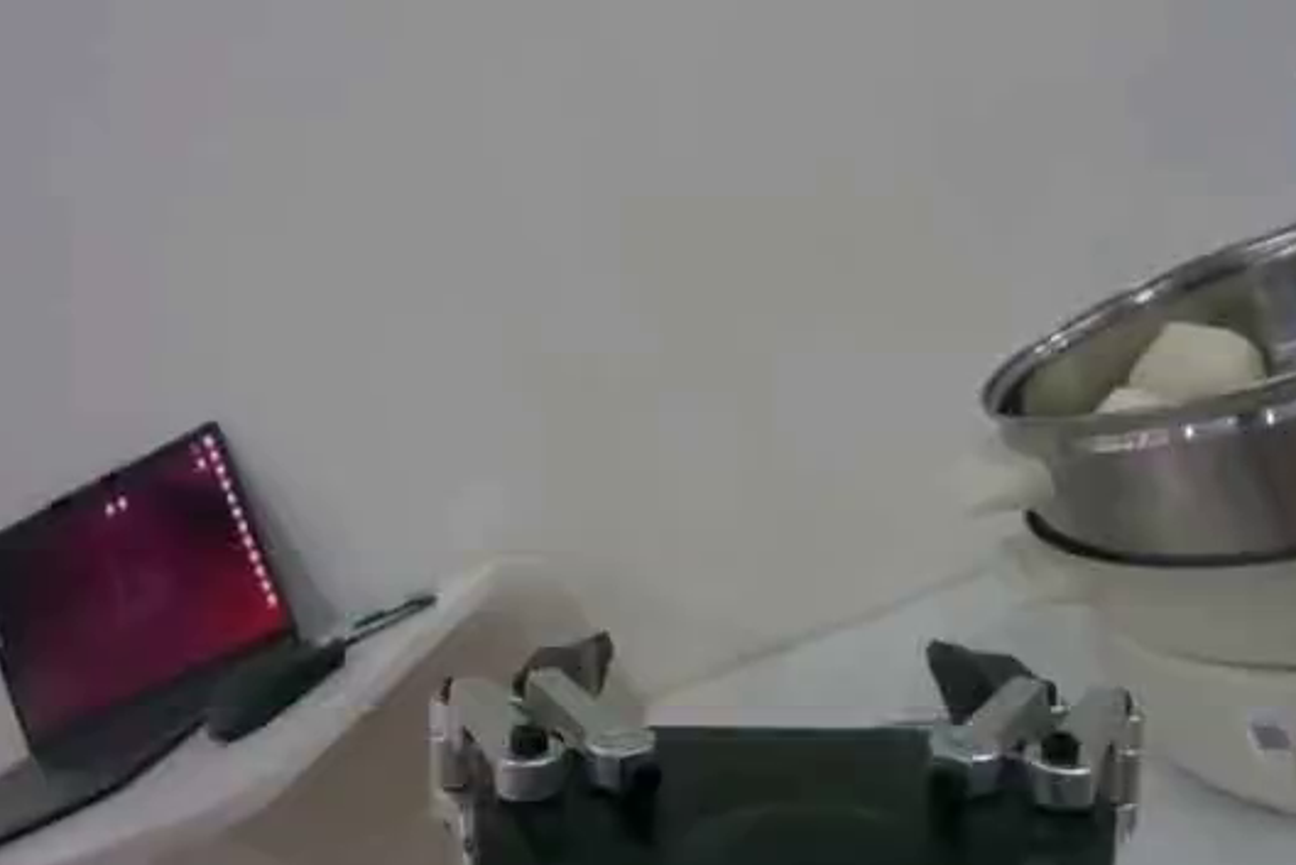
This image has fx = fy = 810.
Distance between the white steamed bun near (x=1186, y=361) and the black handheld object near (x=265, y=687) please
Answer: 68cm.
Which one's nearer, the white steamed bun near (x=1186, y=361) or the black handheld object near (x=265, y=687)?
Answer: The white steamed bun.
